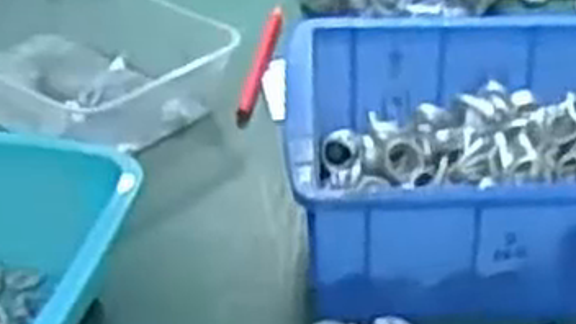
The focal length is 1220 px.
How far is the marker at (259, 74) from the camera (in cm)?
89.4
